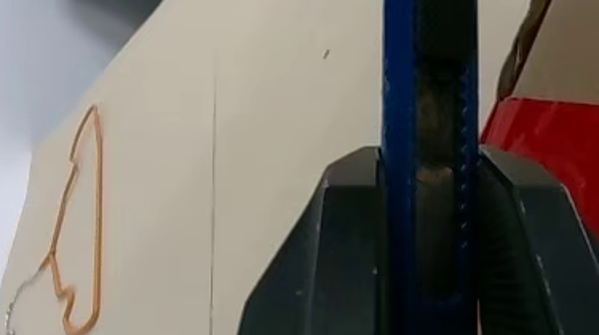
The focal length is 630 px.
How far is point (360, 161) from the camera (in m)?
0.088
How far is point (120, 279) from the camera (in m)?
0.457
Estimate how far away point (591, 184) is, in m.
0.151
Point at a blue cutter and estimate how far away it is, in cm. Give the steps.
Location: (427, 64)
Opposite edges: (384, 65), (477, 66)
Size in the image = √((477 − 384)² + (66 − 65)²) = 93 px
Actual size ≈ 1.3 cm
Depth = focal length × actual size / size in the image = 630 × 1.3 / 93 = 8.8 cm
